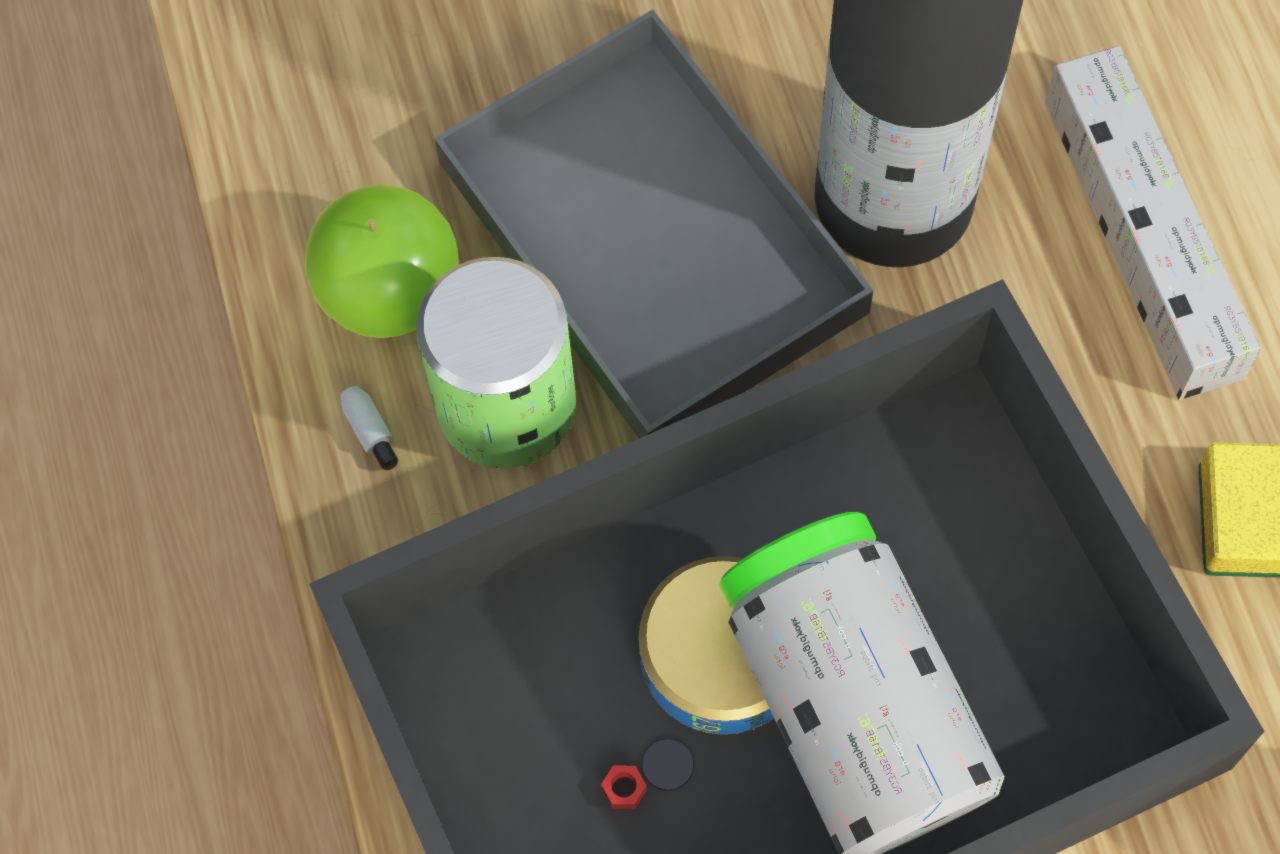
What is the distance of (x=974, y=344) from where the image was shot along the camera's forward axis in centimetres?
125.0

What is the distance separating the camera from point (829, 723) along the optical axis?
110.0 centimetres

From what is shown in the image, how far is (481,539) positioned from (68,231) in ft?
3.313

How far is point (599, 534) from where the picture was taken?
1248 millimetres

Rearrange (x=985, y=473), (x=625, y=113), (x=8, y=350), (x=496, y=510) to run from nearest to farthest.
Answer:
(x=496, y=510) → (x=985, y=473) → (x=625, y=113) → (x=8, y=350)

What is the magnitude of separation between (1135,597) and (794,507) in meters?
0.181

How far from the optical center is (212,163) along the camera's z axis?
133.7cm

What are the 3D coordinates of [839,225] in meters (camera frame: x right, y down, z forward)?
(0.107, -0.108, 1.289)

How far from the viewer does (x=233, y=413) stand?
200.8 centimetres

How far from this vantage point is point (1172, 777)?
1128 mm

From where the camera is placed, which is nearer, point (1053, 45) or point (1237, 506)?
point (1237, 506)

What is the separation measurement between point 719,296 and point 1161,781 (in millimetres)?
356

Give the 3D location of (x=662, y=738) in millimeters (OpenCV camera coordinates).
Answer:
(11, 156, 1207)

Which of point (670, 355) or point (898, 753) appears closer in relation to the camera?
point (898, 753)

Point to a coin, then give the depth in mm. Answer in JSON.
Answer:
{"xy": [667, 764], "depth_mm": 1200}

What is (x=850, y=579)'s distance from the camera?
1.112 meters

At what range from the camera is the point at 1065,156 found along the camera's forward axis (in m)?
1.328

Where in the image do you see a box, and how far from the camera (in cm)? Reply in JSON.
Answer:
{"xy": [1151, 224], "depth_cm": 126.4}

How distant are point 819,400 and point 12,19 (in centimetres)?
119.4
